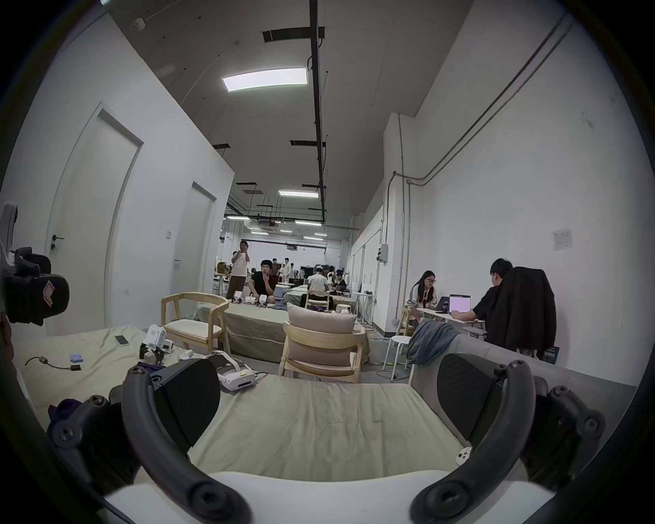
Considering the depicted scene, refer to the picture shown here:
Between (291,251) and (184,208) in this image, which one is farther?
(291,251)

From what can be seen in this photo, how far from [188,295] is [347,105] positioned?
17.309 feet

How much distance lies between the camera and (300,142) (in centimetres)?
563.9

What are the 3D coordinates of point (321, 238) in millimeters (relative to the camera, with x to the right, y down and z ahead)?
(-258, -960, 7815)

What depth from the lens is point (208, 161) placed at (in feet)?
8.955

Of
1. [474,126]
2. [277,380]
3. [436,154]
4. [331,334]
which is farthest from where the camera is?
[436,154]

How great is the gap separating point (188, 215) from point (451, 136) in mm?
4642

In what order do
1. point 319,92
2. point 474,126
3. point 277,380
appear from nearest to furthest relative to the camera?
point 277,380 < point 474,126 < point 319,92

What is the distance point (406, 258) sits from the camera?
3581 millimetres

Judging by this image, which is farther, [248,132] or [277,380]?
[248,132]

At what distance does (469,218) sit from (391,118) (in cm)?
363.9

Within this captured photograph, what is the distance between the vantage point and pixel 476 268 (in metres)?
1.984

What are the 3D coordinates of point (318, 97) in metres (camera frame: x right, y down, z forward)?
(-0.143, -2.586, 2.326)

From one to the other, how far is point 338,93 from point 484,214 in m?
4.207

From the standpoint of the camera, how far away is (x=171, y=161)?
1.868 m

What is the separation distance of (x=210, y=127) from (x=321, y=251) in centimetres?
613.0

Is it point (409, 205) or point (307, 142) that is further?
point (307, 142)

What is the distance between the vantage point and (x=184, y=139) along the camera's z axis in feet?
6.408

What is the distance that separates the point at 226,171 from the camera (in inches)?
134.24

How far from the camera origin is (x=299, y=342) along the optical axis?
1107 millimetres

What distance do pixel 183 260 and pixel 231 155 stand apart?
5.589 metres

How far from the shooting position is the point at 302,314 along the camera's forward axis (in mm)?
1128

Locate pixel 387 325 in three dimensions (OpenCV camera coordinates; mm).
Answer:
(1144, 1210, 3502)
